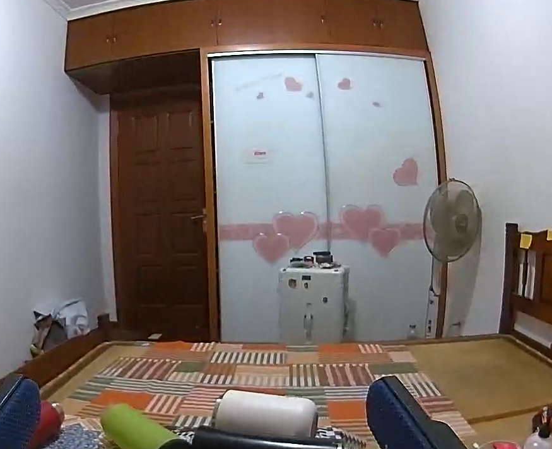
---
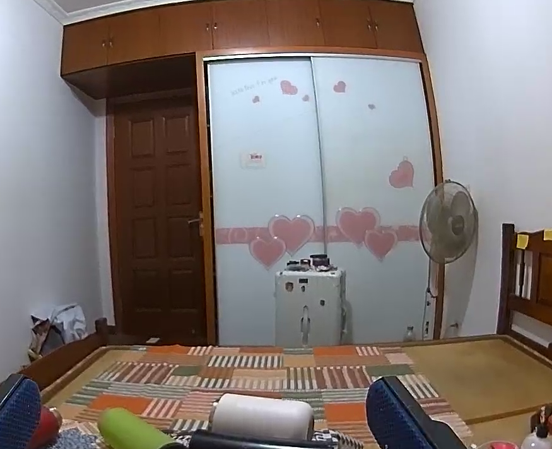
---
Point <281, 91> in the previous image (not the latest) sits 243 centimeters from the camera.
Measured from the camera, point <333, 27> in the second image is 243 centimeters away.
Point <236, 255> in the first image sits 243 centimeters from the camera.
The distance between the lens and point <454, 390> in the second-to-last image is 106 centimeters.
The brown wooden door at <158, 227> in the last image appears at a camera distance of 299 centimeters.
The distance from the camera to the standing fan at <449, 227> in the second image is 190 centimeters.
